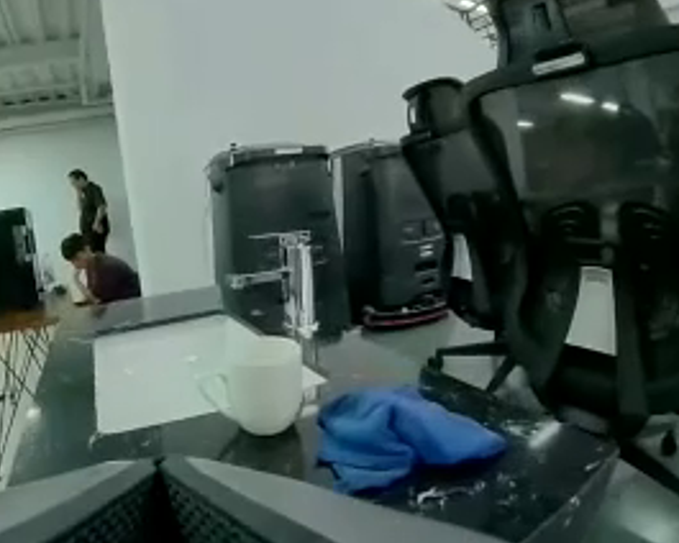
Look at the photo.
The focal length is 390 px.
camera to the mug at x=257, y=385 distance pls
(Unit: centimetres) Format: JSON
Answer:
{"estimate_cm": 34.4}
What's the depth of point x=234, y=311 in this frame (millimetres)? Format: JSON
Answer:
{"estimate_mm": 845}
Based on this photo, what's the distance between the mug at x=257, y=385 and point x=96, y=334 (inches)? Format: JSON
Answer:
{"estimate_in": 21.1}
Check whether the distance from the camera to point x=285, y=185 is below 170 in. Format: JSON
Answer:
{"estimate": true}
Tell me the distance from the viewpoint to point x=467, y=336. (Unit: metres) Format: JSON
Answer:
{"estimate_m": 2.199}
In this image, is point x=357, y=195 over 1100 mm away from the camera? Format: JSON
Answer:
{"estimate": true}
